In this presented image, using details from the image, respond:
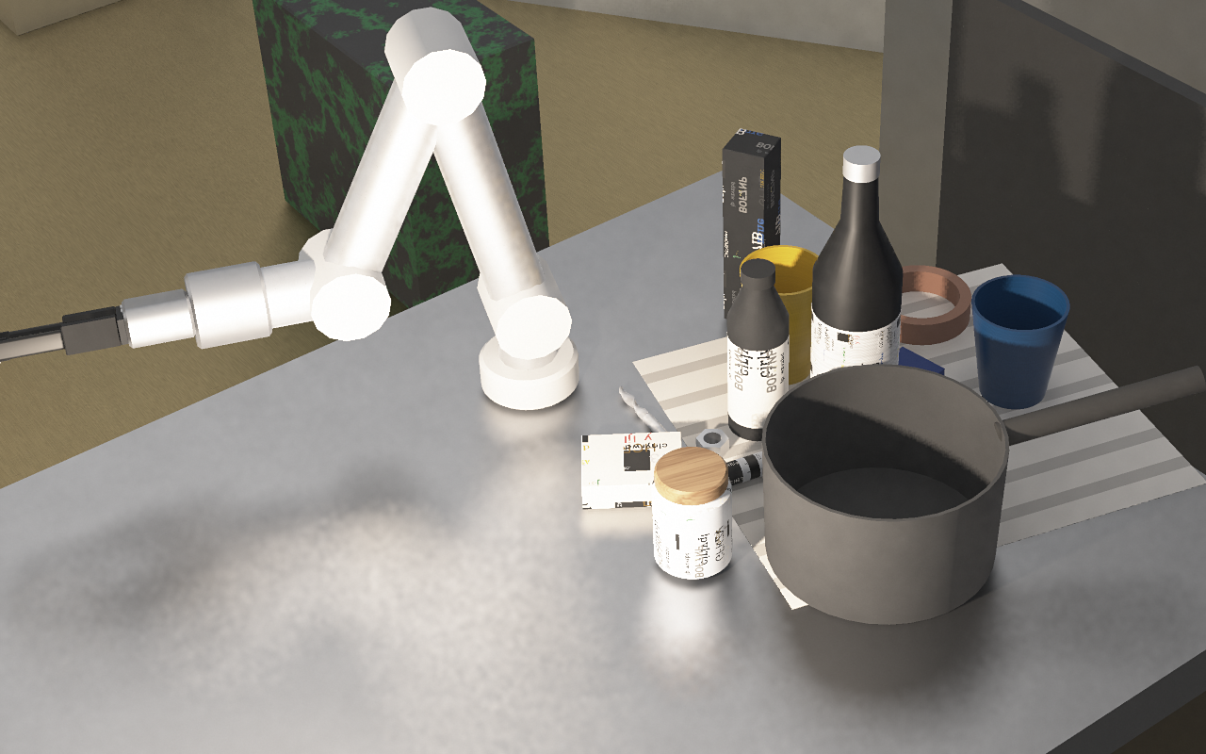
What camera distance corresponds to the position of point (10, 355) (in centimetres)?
177.9

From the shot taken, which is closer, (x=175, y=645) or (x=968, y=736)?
(x=968, y=736)

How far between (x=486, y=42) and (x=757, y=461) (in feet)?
5.781

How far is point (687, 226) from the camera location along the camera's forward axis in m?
2.181

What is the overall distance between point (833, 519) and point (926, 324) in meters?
0.389

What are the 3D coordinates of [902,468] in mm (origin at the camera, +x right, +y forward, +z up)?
(263, 1858, -81)

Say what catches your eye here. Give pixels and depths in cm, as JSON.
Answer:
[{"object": "bottle", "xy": [756, 350], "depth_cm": 184.1}, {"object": "jar", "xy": [692, 513], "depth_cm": 171.6}]

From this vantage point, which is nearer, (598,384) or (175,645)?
(175,645)

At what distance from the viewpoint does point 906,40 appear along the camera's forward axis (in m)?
3.388

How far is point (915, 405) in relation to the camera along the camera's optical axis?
71.38 inches

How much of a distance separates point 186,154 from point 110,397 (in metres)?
0.758

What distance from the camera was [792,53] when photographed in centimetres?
432.1

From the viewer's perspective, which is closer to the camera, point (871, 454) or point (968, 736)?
point (968, 736)

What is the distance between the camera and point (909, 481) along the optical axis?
1.847m

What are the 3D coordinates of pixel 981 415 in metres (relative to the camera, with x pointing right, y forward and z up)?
(0.316, 1.763, -0.032)

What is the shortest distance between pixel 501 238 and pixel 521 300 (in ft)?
0.207

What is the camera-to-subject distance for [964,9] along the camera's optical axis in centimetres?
235.9

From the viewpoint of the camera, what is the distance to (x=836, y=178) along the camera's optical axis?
3.946 metres
